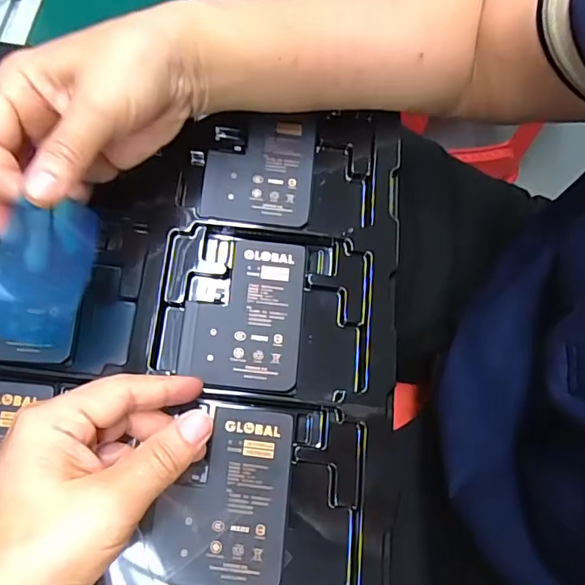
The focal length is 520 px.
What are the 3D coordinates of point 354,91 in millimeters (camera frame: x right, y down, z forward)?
(35, -118, 321)

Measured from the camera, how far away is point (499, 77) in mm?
335

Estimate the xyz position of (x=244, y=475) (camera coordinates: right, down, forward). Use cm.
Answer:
(-2.6, 9.7, 26.9)

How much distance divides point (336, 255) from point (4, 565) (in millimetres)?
228

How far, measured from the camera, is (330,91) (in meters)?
0.316

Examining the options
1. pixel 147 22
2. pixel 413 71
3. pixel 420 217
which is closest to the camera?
pixel 147 22

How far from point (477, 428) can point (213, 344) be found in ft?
0.632

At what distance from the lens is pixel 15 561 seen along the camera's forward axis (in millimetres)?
174

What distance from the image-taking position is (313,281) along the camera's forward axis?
31.1 cm

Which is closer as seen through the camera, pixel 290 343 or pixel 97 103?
pixel 97 103

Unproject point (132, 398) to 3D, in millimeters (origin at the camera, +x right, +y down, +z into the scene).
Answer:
(-75, 49, 234)

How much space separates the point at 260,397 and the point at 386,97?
198 millimetres

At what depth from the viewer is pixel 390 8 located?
0.307m

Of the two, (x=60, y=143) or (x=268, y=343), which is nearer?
(x=60, y=143)

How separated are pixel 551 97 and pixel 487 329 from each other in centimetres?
15.1

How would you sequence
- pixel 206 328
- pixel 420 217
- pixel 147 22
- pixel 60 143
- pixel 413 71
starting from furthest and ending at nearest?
pixel 420 217
pixel 413 71
pixel 206 328
pixel 147 22
pixel 60 143

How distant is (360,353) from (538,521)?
0.129 m

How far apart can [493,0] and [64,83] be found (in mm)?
247

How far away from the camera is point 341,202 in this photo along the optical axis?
13.41 inches

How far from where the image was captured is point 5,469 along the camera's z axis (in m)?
0.191

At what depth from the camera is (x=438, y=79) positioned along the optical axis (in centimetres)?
33.4

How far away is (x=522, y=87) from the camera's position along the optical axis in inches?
13.21
